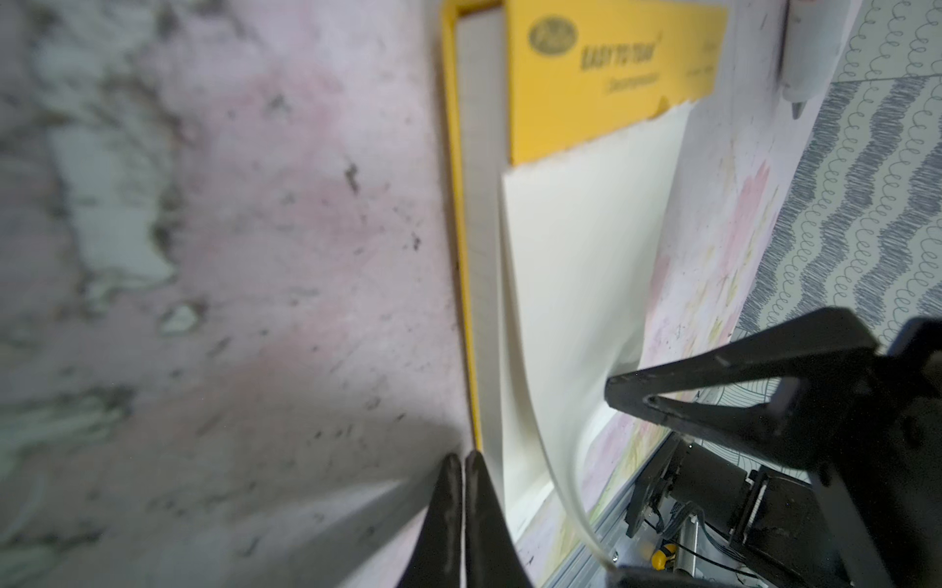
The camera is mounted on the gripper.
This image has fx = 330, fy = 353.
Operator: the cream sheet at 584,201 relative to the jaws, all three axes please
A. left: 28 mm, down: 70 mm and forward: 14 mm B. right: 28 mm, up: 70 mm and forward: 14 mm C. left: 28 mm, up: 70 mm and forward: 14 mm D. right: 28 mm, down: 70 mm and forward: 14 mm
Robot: B
